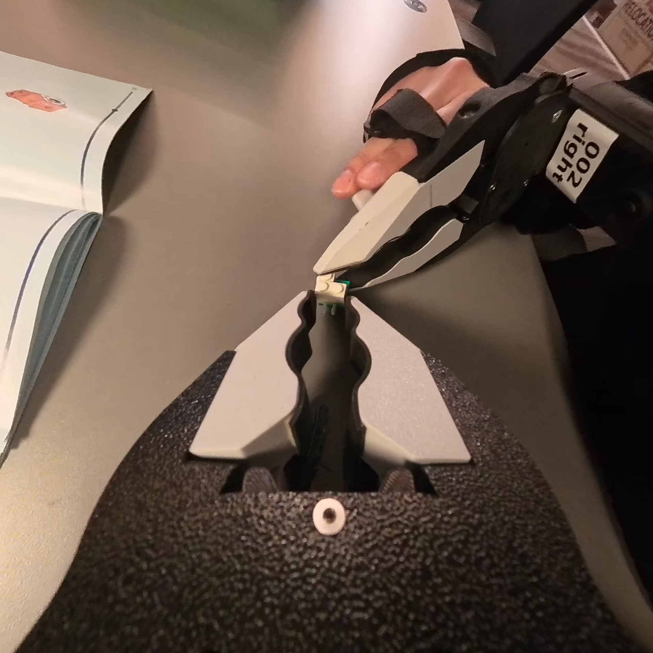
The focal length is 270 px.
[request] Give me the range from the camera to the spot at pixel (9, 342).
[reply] Approx. 4.4in
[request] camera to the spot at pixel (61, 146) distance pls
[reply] Approx. 5.8in
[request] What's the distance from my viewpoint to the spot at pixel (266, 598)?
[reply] Approx. 1.6in
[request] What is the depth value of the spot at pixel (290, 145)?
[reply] Approx. 8.5in
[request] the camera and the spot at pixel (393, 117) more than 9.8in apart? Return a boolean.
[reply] False
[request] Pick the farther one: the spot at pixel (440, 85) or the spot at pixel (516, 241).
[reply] The spot at pixel (516, 241)
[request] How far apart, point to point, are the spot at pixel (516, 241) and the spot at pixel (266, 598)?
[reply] Approx. 11.4in
